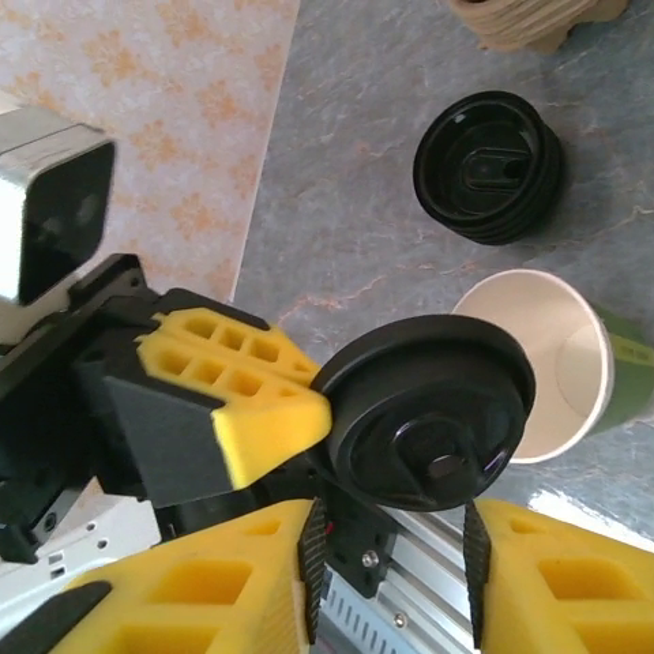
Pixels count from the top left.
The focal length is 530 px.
Measured from the fingertips, the white paper cup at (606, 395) is 15 cm away.
In the pointing direction, the distance still to close between the jaws and the black lid at (488, 160) is 29 cm.
Judging by the wrist camera, the tool tip reaches alignment with the black lid at (488, 160) by moving up.
Relative to the gripper, the black lid at (488, 160) is on the right.
